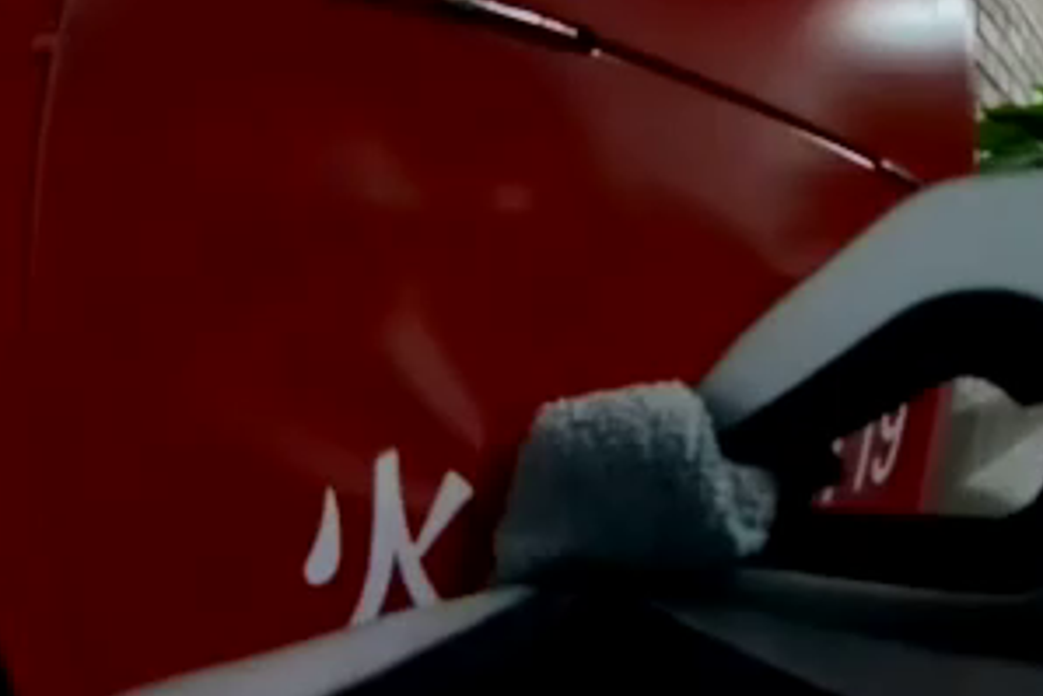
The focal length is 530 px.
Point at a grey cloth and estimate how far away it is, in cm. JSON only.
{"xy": [628, 477], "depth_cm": 8.4}
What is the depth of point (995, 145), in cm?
48.2
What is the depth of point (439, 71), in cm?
8.4
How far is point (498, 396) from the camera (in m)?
0.099
